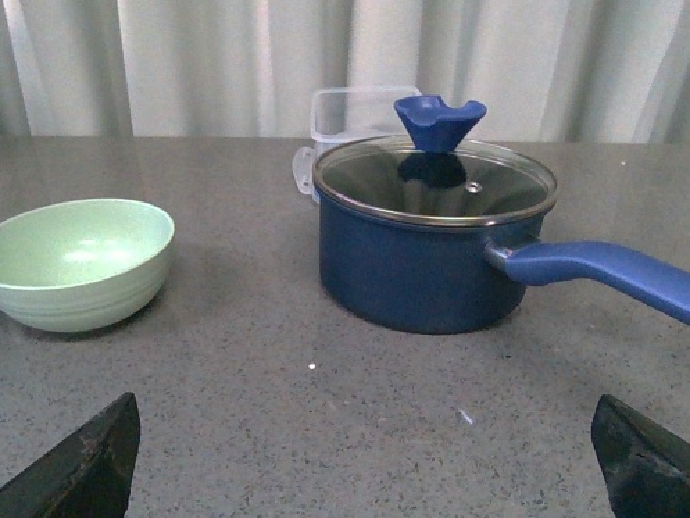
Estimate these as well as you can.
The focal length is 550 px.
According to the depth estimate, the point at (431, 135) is thirty-eight centimetres from the camera.
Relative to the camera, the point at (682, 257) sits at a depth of fifty-one centimetres.
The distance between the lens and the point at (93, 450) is eight centimetres.
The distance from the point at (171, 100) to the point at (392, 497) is sixty-six centimetres.
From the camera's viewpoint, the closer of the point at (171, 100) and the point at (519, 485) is the point at (519, 485).
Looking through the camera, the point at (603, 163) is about seventy-four centimetres away.
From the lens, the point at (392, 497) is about twenty-seven centimetres away.
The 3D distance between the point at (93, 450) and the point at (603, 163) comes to seventy-seven centimetres.
